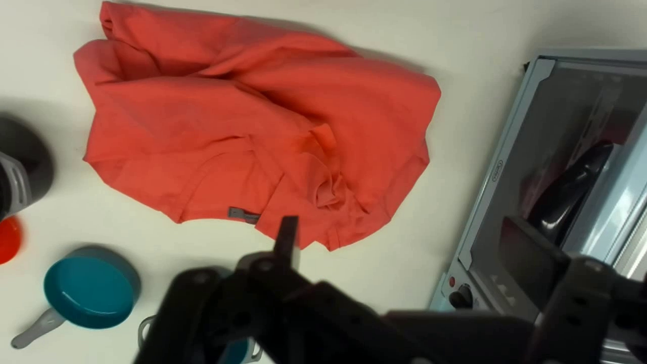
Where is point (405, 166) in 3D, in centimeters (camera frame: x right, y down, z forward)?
(9.7, -2.0, 44.9)

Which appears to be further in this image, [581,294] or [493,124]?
[493,124]

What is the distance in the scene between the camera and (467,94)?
1.431ft

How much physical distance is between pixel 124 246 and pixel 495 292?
0.454 m

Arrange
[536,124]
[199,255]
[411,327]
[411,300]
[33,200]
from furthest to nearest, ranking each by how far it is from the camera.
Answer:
[411,300] → [199,255] → [33,200] → [536,124] → [411,327]

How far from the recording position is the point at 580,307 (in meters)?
0.089

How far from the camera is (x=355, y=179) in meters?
0.448

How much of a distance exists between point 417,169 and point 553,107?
6.10 inches

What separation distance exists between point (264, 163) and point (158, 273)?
221 millimetres

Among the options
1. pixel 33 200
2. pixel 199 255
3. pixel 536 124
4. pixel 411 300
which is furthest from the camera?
pixel 411 300

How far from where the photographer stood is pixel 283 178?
0.455 meters

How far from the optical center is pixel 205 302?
0.098m

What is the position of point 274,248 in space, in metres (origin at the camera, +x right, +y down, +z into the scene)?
(-0.018, 0.023, 0.129)

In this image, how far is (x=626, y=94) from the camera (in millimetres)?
282

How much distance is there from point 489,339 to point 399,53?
1.244ft

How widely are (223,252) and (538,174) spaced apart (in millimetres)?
384

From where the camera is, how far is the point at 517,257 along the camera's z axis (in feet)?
0.475

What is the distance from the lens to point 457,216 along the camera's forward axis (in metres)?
0.493

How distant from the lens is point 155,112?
16.21 inches

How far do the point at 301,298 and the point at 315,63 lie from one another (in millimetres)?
324

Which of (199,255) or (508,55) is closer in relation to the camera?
(508,55)

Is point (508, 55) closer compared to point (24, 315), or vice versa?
point (508, 55)

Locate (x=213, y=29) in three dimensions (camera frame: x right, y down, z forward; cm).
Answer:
(-11.5, -15.8, 38.2)
